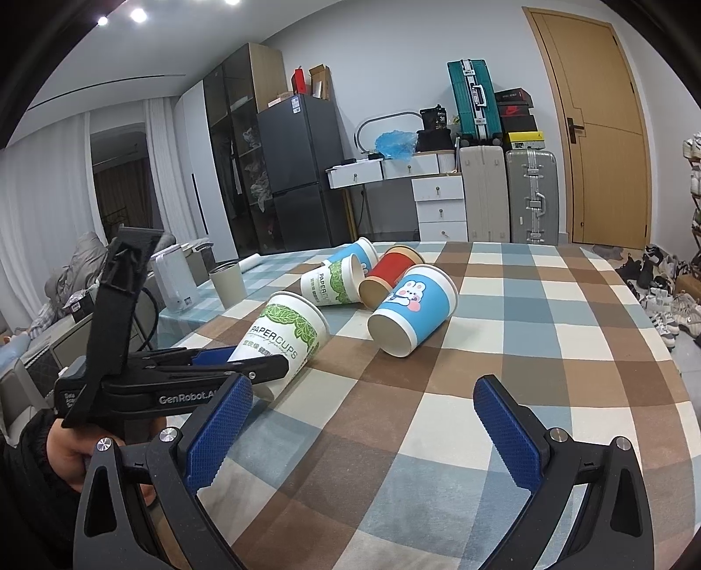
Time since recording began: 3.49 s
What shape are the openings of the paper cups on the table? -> The openings of the paper cups are round.
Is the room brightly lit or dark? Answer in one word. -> Bright
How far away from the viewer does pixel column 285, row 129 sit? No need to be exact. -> 2058 millimetres
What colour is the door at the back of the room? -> The door is a light wood brown.
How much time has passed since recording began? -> 3.49 seconds
